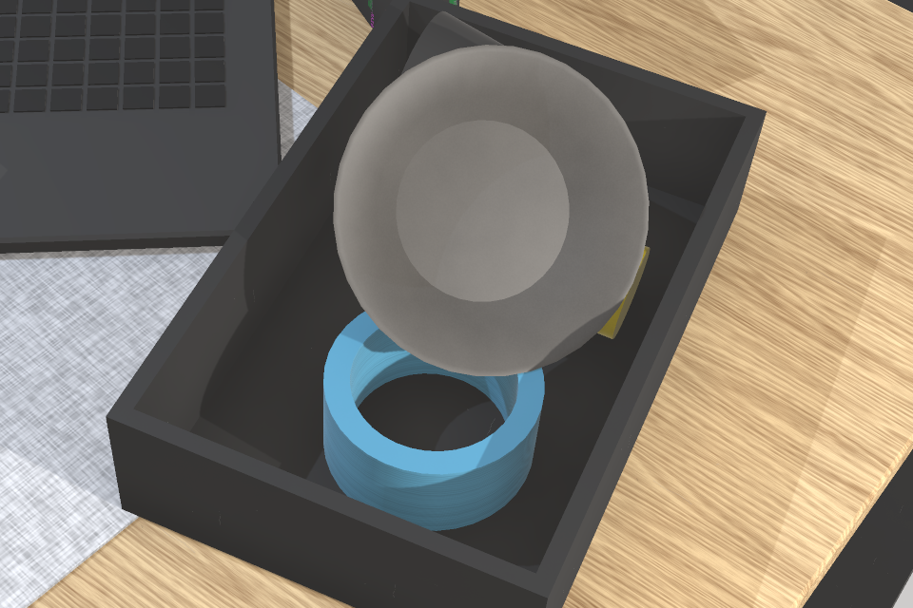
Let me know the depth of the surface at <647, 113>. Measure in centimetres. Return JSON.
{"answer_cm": 87.8}
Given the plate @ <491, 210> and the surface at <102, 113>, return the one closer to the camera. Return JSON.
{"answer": "plate @ <491, 210>"}
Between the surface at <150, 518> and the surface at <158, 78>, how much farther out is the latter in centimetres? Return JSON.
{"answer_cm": 15.7}
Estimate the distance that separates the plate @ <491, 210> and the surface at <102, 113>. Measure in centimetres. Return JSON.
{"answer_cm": 24.8}
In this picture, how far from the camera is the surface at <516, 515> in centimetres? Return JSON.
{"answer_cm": 78.6}
